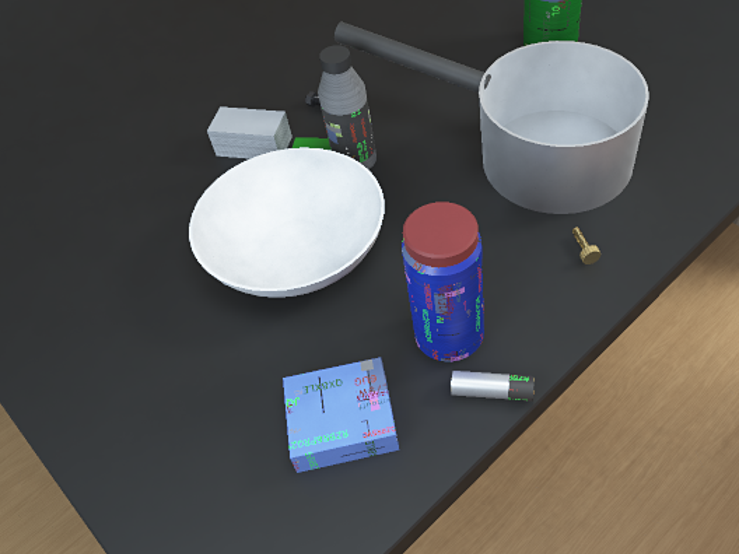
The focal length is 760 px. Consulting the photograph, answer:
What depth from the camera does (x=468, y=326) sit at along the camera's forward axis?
639mm

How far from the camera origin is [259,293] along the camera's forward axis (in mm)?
698

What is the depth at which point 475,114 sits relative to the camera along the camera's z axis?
886mm

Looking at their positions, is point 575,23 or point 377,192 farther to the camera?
point 575,23

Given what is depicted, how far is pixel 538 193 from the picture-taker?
2.482 feet

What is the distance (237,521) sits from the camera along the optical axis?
617 millimetres

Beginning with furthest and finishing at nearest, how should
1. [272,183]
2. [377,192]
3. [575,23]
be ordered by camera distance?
[575,23] → [272,183] → [377,192]

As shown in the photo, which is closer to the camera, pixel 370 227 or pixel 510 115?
pixel 370 227

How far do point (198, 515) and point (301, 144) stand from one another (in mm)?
429

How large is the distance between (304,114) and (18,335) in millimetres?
390

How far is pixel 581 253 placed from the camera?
71.9cm

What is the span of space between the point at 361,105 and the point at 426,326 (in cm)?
26.7

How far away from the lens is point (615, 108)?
32.10 inches

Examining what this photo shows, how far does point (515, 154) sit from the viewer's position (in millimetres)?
733

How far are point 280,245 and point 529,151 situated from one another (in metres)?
0.27

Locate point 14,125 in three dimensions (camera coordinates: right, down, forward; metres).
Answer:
(-0.430, -0.186, 0.975)

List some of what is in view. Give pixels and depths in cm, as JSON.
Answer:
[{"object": "box", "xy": [339, 414], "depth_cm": 62.9}, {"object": "pot", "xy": [543, 111], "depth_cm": 86.8}, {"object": "bottle", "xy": [346, 107], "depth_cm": 77.5}]

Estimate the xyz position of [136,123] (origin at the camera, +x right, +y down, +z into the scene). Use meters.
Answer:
(-0.279, -0.186, 0.949)
